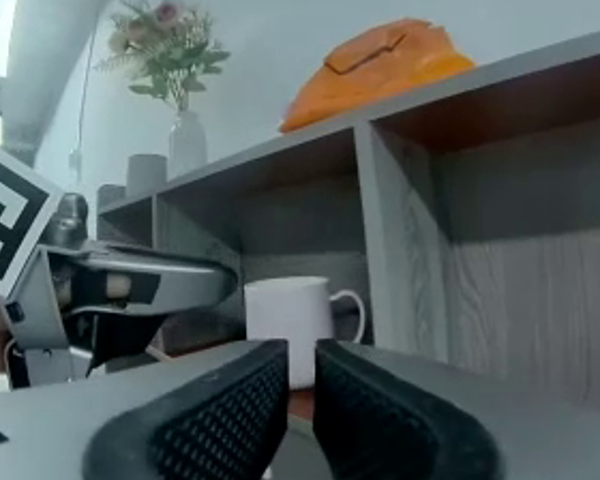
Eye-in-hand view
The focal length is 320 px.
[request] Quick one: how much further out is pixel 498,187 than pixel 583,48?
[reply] 5.8 in
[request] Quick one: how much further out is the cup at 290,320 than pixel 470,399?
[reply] 8.4 in
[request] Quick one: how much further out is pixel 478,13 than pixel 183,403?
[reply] 7.0 in
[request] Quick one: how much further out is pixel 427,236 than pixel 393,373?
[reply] 5.9 in
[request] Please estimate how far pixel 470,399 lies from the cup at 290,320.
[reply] 8.7 in
